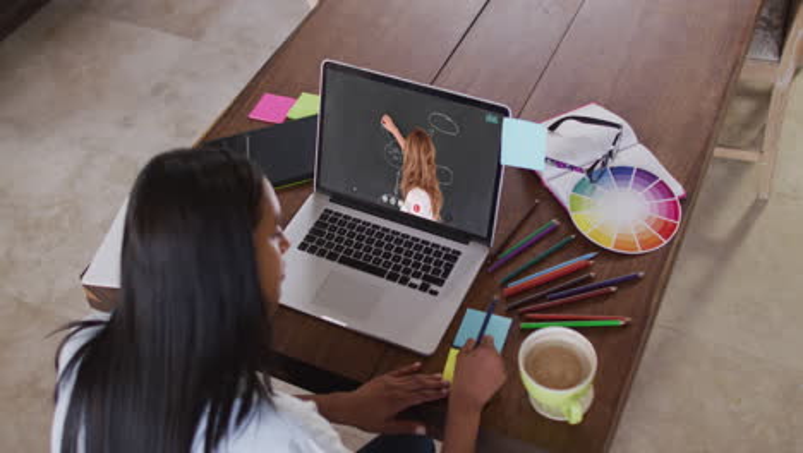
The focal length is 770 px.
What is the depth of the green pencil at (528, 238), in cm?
128.4
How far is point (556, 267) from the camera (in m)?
1.244
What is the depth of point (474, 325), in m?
1.192
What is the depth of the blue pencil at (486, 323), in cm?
119.2
